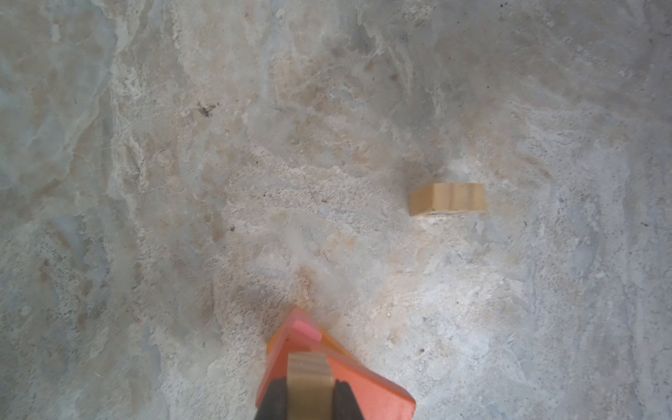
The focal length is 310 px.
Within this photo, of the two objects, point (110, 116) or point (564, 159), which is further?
point (564, 159)

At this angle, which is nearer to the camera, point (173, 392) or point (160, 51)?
point (173, 392)

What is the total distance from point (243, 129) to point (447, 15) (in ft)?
0.518

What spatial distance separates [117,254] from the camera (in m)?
0.167

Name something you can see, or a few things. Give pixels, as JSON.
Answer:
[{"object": "tan cube", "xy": [447, 199]}]

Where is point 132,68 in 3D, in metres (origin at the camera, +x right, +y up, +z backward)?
(-0.127, 0.082, -0.180)

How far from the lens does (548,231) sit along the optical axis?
0.217 m

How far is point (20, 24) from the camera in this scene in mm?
171

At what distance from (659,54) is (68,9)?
40.1cm

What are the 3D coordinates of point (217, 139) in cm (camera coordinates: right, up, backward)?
(-7.5, 4.1, -18.5)

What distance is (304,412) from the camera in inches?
3.44

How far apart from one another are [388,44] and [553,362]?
21.9 cm

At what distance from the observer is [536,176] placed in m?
0.220

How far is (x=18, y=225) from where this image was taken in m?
0.159

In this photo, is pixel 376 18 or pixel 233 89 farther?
pixel 376 18

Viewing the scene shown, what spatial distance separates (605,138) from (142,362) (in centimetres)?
32.8

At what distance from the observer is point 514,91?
8.84 inches

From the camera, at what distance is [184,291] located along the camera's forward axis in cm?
17.1
